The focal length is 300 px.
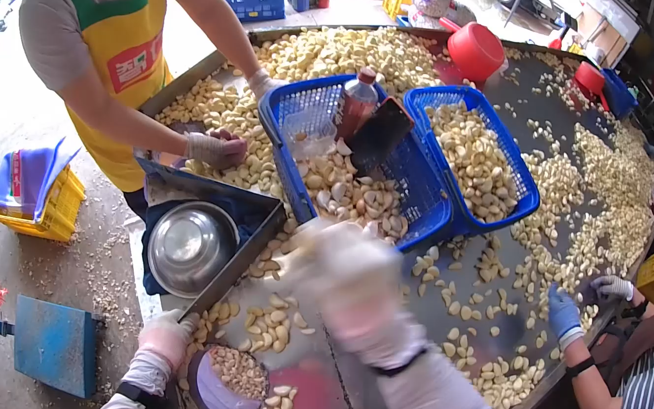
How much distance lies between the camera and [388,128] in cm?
101.0

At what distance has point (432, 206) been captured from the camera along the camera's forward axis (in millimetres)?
503

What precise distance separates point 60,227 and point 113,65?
3.913 feet

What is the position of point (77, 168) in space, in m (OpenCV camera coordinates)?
(-1.502, -0.207, 1.359)

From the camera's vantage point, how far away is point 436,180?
48.4cm

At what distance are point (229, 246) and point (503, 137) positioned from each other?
0.63 m

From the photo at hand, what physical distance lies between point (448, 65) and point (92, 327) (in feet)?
6.21

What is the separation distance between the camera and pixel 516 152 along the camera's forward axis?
565mm

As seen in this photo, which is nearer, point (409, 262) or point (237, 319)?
point (237, 319)

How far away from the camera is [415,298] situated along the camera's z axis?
55.9 centimetres

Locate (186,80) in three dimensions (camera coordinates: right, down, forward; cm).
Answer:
(-37.8, -33.7, 70.7)

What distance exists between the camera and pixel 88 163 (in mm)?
1408

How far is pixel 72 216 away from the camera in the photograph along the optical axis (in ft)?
3.91

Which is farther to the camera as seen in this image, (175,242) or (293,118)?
(293,118)

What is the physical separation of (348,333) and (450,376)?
0.15 metres

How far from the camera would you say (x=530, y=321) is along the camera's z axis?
1.828ft

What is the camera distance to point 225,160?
60.9cm

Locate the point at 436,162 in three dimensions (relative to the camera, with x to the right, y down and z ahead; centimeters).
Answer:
(19.5, -7.2, 51.0)

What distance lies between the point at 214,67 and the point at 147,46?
0.31 metres

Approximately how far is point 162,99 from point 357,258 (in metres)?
0.68
